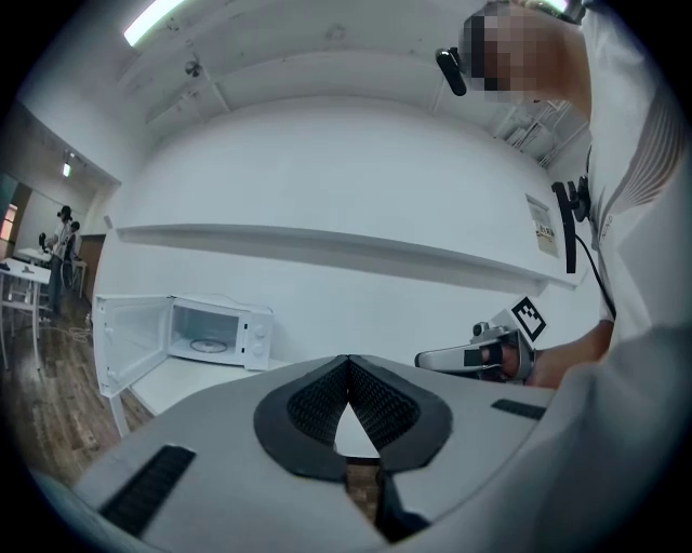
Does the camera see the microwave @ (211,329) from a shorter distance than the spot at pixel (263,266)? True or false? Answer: True
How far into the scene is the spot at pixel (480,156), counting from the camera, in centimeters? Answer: 102.4 cm
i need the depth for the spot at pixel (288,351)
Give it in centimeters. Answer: 90.2 cm
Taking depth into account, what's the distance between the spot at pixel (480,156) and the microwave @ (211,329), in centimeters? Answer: 239.9 cm
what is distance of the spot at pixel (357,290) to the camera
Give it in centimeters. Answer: 96.3 cm
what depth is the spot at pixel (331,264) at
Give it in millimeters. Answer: 992 mm
